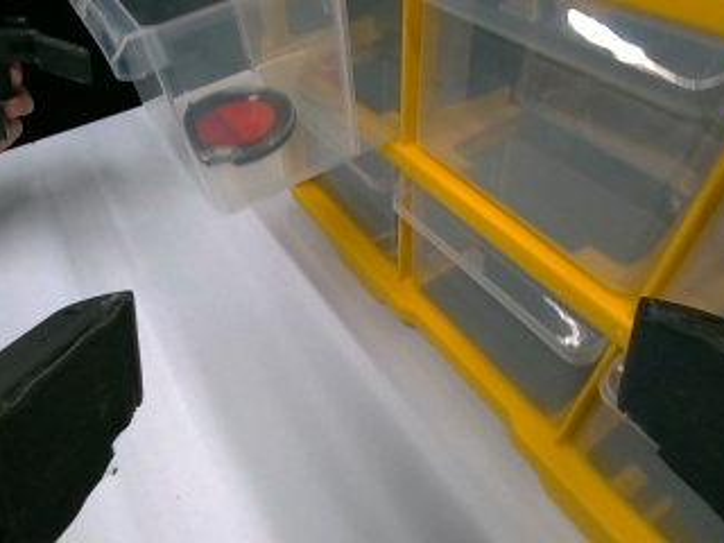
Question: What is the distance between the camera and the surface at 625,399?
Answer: I'd estimate 9 cm.

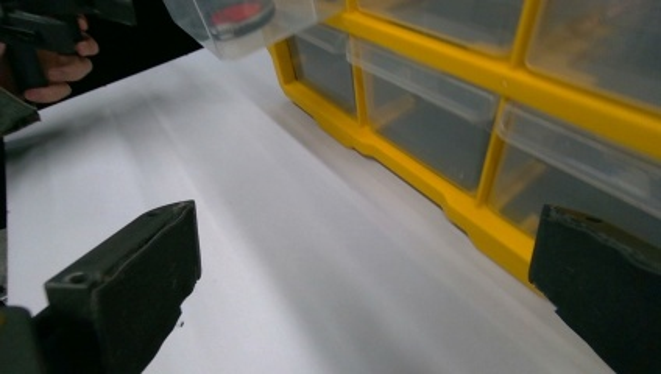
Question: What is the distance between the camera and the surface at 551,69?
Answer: I'd estimate 14 cm.

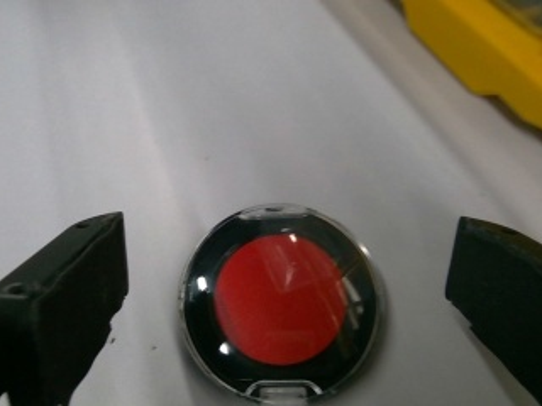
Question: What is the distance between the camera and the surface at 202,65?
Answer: I'd estimate 18 cm.

